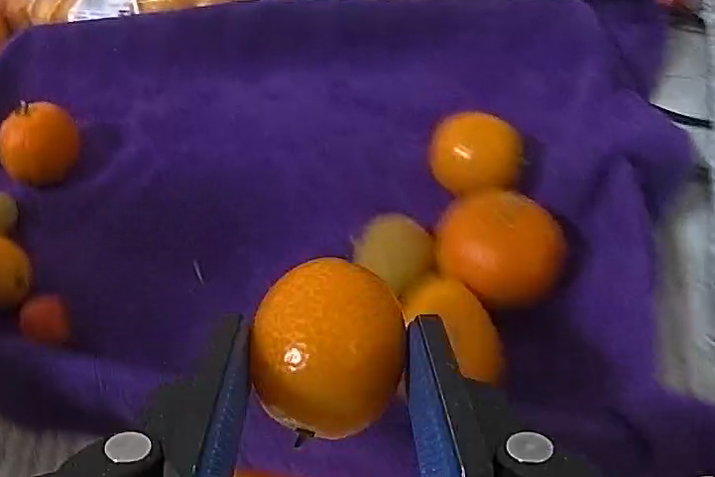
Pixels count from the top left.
- straight-line distance the green fruit at x=396, y=246 to the purple towel at x=247, y=134 (millimeters): 114
- the orange at x=329, y=326 - width (millimeters): 29
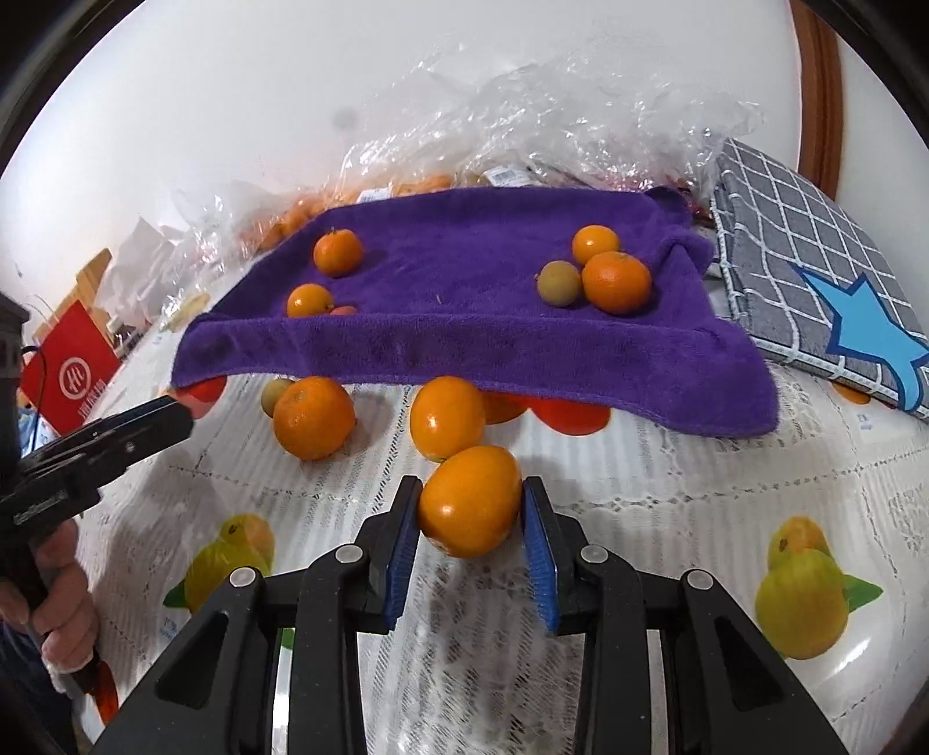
- straight-line distance the orange at x=469, y=502 to the green fruit at x=559, y=279 (millimeters): 142
